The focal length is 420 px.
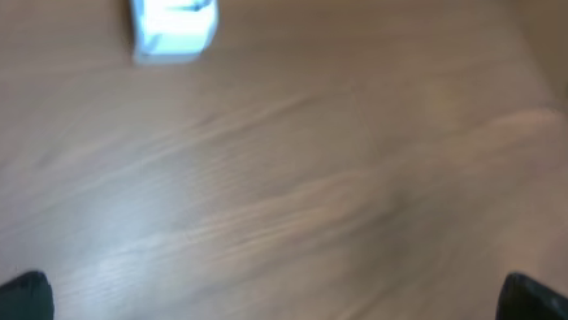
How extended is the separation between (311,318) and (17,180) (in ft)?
1.19

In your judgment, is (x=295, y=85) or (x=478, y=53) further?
(x=478, y=53)

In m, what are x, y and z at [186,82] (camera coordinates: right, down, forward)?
(-0.126, -0.100, 0.538)

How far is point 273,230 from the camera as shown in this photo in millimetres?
528

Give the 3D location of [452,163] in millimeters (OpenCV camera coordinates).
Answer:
(280, 5, 711)

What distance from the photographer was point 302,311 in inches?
20.19

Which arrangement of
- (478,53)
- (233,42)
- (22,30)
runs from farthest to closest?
1. (478,53)
2. (233,42)
3. (22,30)

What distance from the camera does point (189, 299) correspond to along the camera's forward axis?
1.504 ft

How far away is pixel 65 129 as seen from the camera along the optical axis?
0.45m

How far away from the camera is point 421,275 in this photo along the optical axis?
2.007ft

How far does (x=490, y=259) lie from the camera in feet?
2.24

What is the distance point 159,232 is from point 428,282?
0.39m

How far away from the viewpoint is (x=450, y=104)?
0.76 metres

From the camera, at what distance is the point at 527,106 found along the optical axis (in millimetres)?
861

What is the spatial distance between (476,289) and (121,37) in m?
0.62

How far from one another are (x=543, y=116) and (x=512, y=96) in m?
0.09

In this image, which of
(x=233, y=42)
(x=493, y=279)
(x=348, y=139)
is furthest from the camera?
(x=493, y=279)

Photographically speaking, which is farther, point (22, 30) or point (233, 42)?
point (233, 42)

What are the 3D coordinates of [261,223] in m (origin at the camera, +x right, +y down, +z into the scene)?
(-0.028, 0.078, 0.524)

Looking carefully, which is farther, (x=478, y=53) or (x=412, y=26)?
(x=478, y=53)

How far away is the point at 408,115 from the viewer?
702 mm

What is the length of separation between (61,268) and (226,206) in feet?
0.62

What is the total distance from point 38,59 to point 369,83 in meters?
0.47
